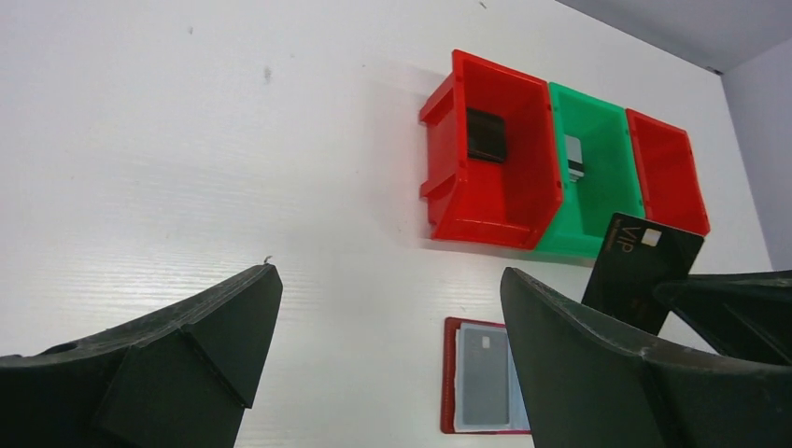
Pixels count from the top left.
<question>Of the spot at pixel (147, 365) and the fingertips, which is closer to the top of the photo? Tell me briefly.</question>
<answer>The fingertips are closer to the top edge than the spot at pixel (147, 365).</answer>
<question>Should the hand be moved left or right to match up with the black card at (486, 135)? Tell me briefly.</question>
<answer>Right for the black card at (486, 135).</answer>
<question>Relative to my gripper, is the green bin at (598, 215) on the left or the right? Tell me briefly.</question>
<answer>The green bin at (598, 215)? right.</answer>
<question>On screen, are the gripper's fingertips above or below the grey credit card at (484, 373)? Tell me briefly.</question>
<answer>The gripper's fingertips appear above the grey credit card at (484, 373) in the 2D image.</answer>
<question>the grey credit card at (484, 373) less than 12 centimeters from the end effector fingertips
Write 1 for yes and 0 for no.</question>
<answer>0</answer>
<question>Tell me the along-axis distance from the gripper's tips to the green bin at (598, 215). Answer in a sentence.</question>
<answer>The green bin at (598, 215) is 24.2 centimeters ahead.</answer>
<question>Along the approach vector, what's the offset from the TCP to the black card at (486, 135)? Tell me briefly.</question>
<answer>29.3 centimeters more.</answer>
